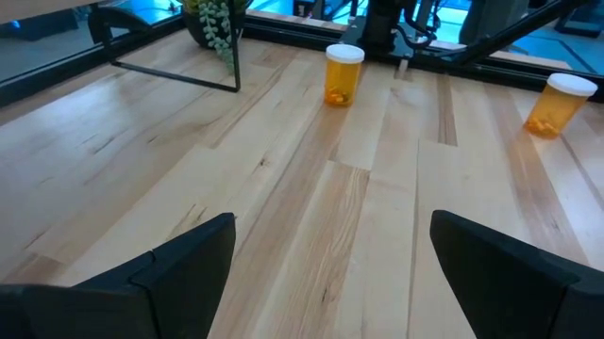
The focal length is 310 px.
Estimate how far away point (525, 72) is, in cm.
49.1
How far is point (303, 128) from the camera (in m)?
0.348
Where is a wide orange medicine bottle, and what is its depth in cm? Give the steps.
Position in the image: (344, 55)
Endpoints: (342, 106), (345, 44)
Apparent size = sqrt((345 - 342)**2 + (106 - 44)**2) = 62 px
Physical size ~ 7.3 cm
Distance = focal length * physical size / apparent size = 310 * 7.3 / 62 = 36.5 cm
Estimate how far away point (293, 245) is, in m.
0.228
